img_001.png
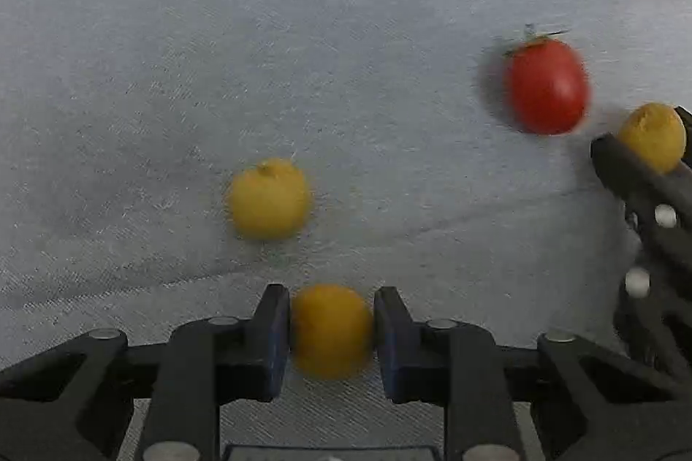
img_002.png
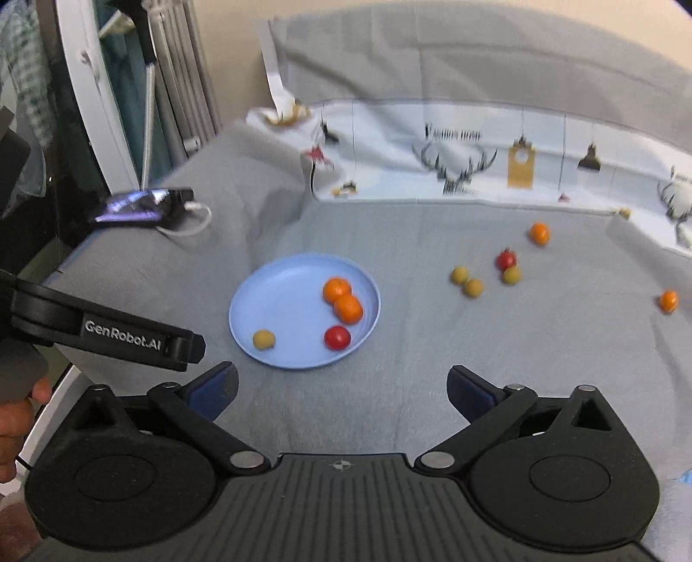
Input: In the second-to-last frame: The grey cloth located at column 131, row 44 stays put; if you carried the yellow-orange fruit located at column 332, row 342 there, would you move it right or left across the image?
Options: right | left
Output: left
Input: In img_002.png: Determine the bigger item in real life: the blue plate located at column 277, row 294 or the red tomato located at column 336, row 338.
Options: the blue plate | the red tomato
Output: the blue plate
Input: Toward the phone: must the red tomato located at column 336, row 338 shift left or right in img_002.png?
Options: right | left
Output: left
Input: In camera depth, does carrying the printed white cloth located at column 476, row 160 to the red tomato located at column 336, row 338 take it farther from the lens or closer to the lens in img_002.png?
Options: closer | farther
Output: closer
